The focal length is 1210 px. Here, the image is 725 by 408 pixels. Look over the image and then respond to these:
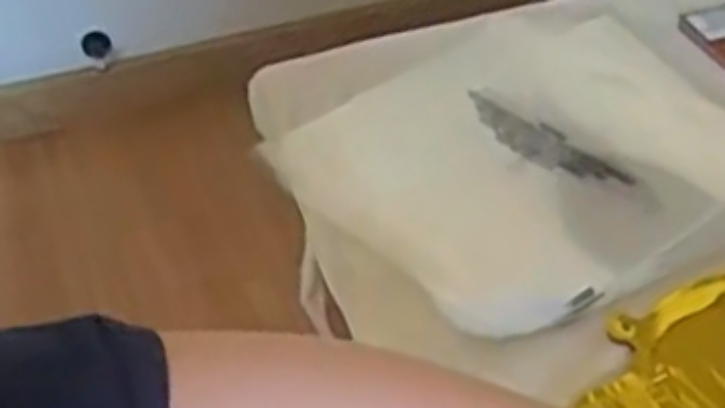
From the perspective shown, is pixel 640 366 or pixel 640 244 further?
pixel 640 244

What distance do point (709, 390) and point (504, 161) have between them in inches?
7.45

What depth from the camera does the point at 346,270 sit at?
23.18 inches

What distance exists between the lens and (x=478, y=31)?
737mm

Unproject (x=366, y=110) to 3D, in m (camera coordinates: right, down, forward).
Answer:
(0.003, -0.053, 0.696)

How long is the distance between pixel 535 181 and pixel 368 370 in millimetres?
311

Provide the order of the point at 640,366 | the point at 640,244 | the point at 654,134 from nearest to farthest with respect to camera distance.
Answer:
the point at 640,366, the point at 640,244, the point at 654,134

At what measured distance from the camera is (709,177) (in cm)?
62.0

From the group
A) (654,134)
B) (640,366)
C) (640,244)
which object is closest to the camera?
(640,366)

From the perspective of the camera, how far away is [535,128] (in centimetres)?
66.9

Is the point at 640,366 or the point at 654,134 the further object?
the point at 654,134

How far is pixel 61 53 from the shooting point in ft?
7.325

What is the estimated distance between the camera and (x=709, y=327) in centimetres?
53.7

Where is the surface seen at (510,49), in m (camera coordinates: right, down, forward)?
(0.087, -0.090, 0.712)

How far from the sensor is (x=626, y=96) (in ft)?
2.225

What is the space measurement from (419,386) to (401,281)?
0.743 feet

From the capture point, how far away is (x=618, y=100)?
26.50 inches

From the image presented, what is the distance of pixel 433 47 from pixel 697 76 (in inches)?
6.17

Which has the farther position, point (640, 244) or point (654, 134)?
point (654, 134)

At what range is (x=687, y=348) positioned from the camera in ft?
1.740

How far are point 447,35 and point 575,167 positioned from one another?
14.4cm

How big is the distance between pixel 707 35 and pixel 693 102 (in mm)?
79

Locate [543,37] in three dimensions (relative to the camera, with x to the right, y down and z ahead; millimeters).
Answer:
(107, -99, 720)
